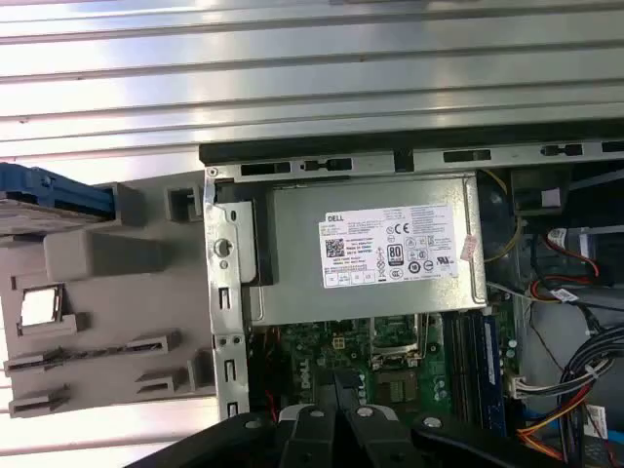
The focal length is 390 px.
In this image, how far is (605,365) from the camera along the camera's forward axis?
30.4 centimetres

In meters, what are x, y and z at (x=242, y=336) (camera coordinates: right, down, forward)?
(-0.036, 0.051, 0.204)

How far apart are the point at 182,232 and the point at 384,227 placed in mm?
221

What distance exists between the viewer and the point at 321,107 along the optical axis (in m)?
0.384

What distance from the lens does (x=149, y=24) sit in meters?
0.383

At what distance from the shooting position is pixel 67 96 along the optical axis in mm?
379

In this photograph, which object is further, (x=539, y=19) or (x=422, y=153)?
(x=539, y=19)

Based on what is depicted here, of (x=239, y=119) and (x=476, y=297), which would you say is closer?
(x=476, y=297)

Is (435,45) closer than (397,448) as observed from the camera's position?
No

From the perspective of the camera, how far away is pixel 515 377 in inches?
13.30

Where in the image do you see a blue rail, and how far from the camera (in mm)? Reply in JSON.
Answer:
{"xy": [50, 189], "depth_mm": 249}

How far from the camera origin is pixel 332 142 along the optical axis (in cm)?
20.9

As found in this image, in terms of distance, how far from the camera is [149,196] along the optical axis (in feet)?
1.205

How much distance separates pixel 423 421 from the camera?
111mm

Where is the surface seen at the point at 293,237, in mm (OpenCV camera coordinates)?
(-9, -1, 219)

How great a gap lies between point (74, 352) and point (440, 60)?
1.498 ft

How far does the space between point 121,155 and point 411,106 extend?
0.292m

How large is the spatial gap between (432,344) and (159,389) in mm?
251
